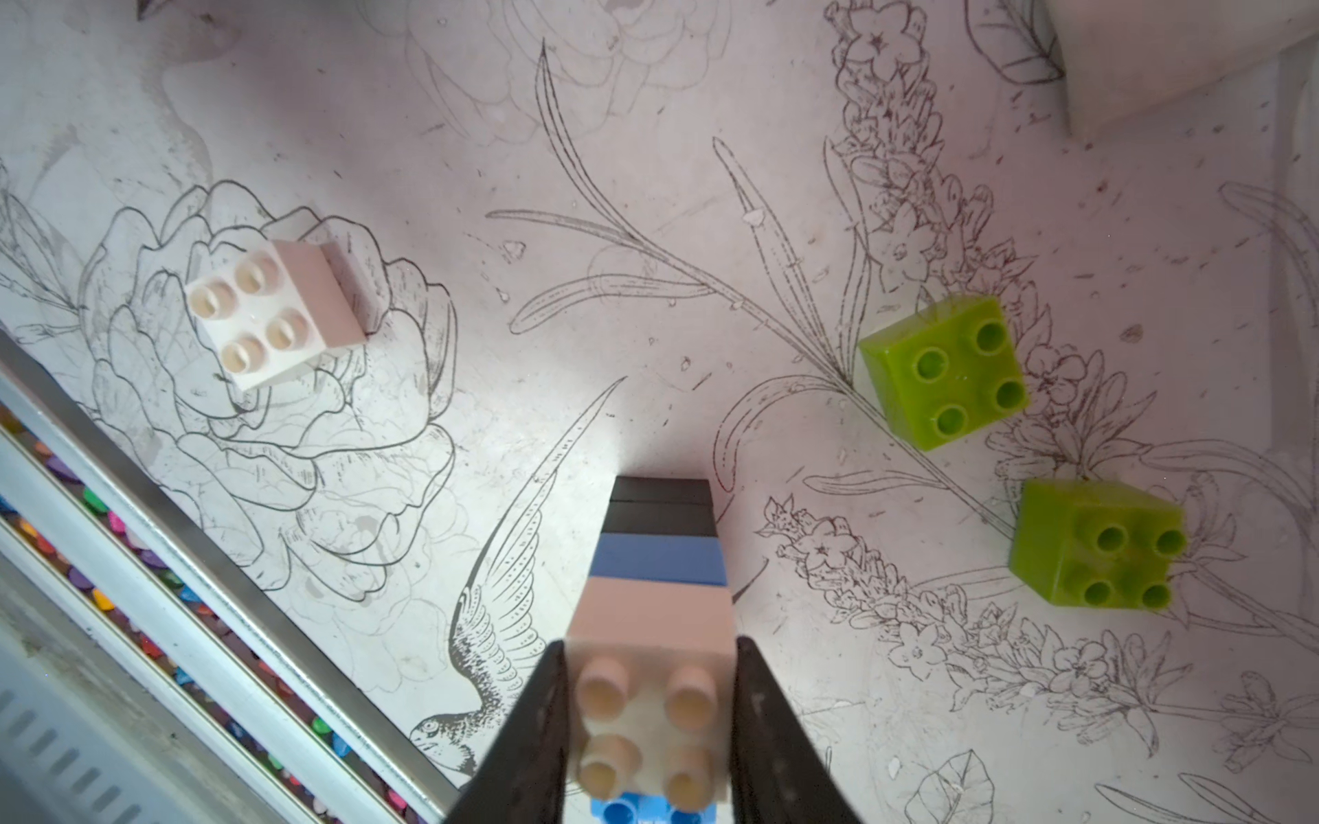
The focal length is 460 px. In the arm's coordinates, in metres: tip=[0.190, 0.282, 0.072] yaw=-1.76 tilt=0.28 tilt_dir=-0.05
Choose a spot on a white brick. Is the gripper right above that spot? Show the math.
White brick: pixel (653, 721)
Going straight down, the gripper lands at: (651, 667)
Gap right in the image: about 0.001 m
Gap up in the image: about -0.002 m
Image right, in the arm's axes = (cos(yaw), sin(yaw)) = (cos(-1.76), sin(-1.76)) = (-0.188, -0.982)
Image up, in the arm's axes = (-sin(yaw), cos(yaw)) = (0.982, -0.188)
Move = gap right * image right + gap up * image up = 0.001 * (-0.188, -0.982) + (-0.002) * (0.982, -0.188) = (-0.002, -0.001) m
Target = tip + move = (0.190, 0.282) + (-0.002, -0.001) = (0.188, 0.281) m
Distance to move = sqrt((-0.002)^2 + (-0.001)^2) = 0.002 m
Lined up (within 0.02 m)? 0.002 < 0.02, so yes
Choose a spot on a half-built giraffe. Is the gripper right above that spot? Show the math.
Half-built giraffe: pixel (656, 561)
Going straight down, the gripper lands at: (651, 667)
Gap right in the image: about 0.001 m
Gap up in the image: about 0.012 m
Image right, in the arm's axes = (cos(yaw), sin(yaw)) = (cos(-1.76), sin(-1.76)) = (-0.188, -0.982)
Image up, in the arm's axes = (-sin(yaw), cos(yaw)) = (0.982, -0.188)
Move = gap right * image right + gap up * image up = 0.001 * (-0.188, -0.982) + 0.012 * (0.982, -0.188) = (0.012, -0.003) m
Target = tip + move = (0.190, 0.282) + (0.012, -0.003) = (0.202, 0.279) m
Distance to move = sqrt(0.012^2 + (-0.003)^2) = 0.012 m
Lined up (within 0.02 m)? 0.012 < 0.02, so yes
